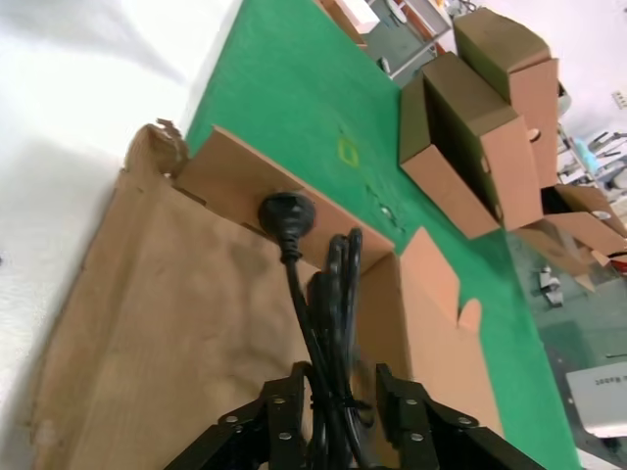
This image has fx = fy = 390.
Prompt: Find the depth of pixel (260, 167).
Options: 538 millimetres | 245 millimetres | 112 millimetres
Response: 245 millimetres

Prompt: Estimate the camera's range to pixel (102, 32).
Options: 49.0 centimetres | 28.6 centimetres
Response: 28.6 centimetres

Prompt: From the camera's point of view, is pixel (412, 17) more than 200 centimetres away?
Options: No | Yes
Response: Yes

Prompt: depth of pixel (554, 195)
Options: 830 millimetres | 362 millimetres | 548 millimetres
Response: 548 millimetres

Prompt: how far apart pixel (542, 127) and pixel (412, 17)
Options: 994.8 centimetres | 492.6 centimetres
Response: 492.6 centimetres

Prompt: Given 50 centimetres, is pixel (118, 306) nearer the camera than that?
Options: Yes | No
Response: Yes

